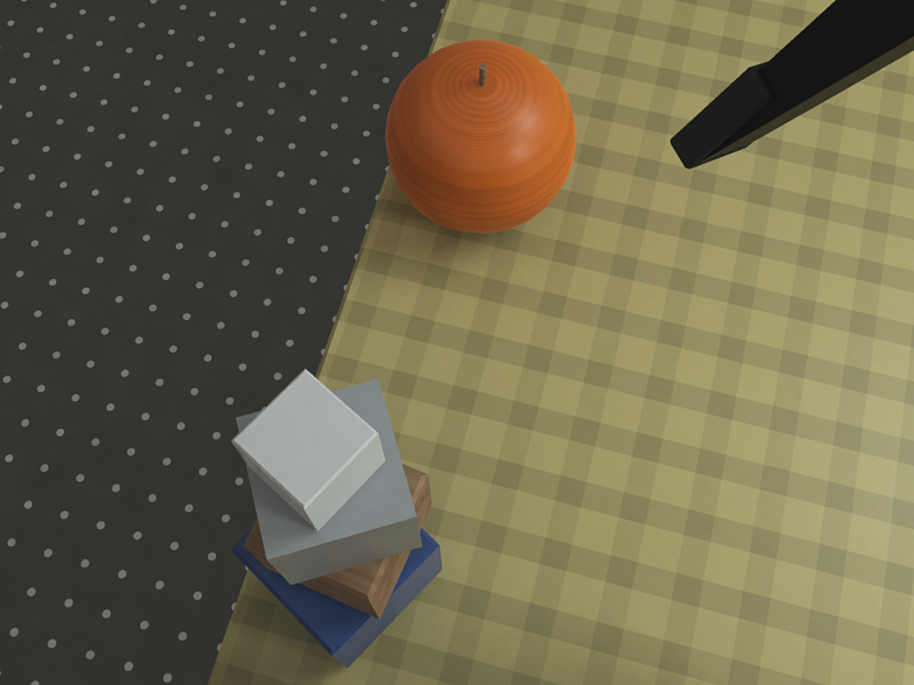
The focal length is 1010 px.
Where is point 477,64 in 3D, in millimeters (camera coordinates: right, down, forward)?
(8, -104, 378)

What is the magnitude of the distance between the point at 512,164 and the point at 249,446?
0.586ft

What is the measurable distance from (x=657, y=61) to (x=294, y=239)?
936 millimetres

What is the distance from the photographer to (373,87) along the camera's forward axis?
144.0cm

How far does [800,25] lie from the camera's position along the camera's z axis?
18.51 inches

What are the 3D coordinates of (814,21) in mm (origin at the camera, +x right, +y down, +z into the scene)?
(50, -45, 143)

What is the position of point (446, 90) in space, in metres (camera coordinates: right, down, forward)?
(-0.004, -0.093, 0.374)

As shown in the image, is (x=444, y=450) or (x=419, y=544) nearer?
(x=419, y=544)

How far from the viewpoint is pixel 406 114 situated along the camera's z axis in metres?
0.38

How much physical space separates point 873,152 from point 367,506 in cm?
30.5

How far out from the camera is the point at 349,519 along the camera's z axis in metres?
0.25

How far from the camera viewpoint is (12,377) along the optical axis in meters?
1.27

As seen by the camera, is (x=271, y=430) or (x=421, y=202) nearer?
(x=271, y=430)

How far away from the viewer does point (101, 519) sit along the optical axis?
120.3 cm

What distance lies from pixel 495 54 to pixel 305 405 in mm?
195

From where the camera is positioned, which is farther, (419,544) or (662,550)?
(662,550)

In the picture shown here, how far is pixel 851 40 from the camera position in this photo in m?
0.14

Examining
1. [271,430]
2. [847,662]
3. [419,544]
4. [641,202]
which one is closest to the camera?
[271,430]

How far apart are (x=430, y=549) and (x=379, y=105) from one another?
1.17m

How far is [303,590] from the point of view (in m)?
0.33

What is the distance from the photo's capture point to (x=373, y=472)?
25.7 cm

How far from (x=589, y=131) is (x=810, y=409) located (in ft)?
0.50

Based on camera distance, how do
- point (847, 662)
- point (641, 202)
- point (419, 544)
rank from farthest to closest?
point (641, 202), point (847, 662), point (419, 544)
